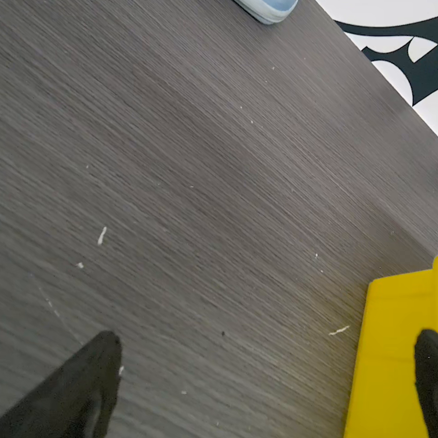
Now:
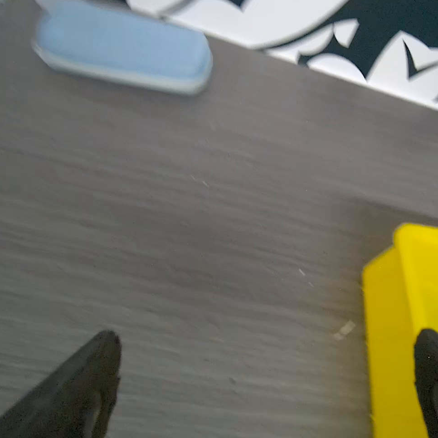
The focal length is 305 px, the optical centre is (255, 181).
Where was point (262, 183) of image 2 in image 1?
[305, 150]
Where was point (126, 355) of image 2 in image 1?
[122, 258]
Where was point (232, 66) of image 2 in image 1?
[307, 21]
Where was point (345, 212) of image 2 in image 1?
[368, 218]
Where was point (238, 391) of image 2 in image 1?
[226, 348]
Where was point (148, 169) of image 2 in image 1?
[201, 74]
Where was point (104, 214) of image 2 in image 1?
[143, 95]
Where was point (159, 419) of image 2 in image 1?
[138, 343]
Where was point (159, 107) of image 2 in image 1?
[229, 19]
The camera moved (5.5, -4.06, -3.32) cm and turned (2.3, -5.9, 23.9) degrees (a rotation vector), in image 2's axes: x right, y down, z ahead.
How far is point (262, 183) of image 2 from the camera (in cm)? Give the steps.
In image 1: (305, 150)
Lens distortion: small
Without the rotation = (305, 150) rotated by (-2.3, 5.9, -23.9) degrees = (322, 137)
Shift in x = 322 - 262 = 60 px
Pixels from centre = 322 - 255 = 67 px
Depth = (focal length * move right - pixels from centre * move ahead) / shift = (305 * 5.5 - 67 * (-3.32)) / 60 = (1677.5 - (-222.44)) / 60 = 1899.94 / 60 = 31.7 cm
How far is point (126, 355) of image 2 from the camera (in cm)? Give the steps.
In image 1: (122, 258)
Lens distortion: small, but non-square pixels can throw off triangulation
Depth by eye ~ 20.8 cm
